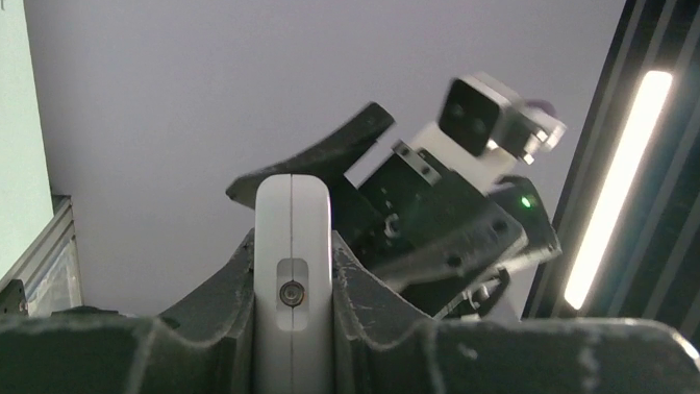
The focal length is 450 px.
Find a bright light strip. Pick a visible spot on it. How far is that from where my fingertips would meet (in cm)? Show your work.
Where the fingertips would meet: at (297, 238), depth ~ 14.9 cm
Bright light strip: at (647, 106), depth ~ 190.7 cm
Ahead = object depth - fingertip depth = 190.7 - 14.9 = 175.8 cm
Right of the fingertips ~ 148.6 cm
Down from the fingertips ~ -33.8 cm
Distance = sqrt(ahead**2 + right**2 + down**2) = sqrt(175.8**2 + 148.6**2 + (-33.8)**2) = 232.7 cm
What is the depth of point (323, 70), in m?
0.73
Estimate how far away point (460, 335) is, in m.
0.04
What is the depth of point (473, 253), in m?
0.23
